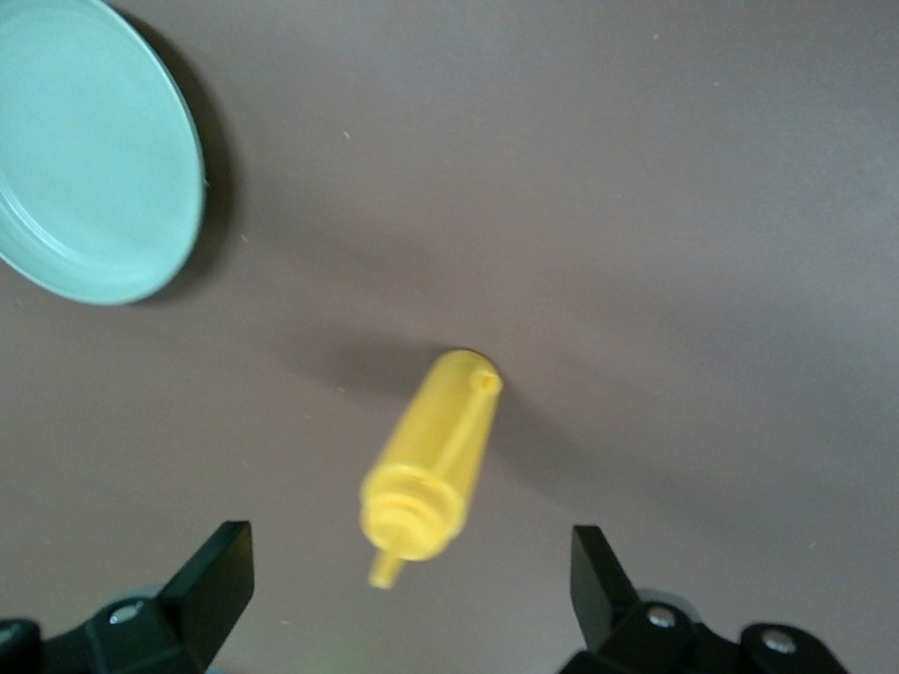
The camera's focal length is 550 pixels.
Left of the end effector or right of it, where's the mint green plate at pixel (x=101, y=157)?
Left.

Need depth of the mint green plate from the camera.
About 36.2 cm.

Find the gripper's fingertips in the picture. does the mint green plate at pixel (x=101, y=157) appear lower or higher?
Higher.

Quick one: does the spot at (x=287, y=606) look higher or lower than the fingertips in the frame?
Lower.

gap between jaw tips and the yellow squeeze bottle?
About 7.6 cm.

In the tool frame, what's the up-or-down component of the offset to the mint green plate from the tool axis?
Up: 15.8 cm.

